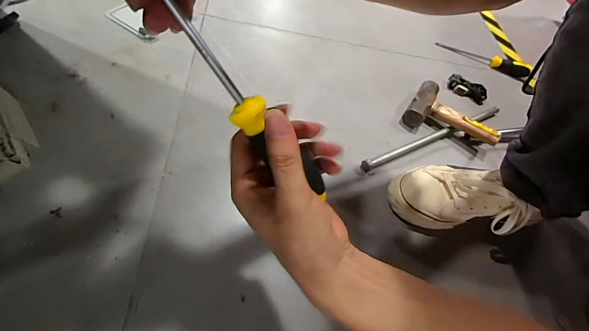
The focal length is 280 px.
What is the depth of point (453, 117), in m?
0.514
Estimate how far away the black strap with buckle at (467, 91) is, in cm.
62.9
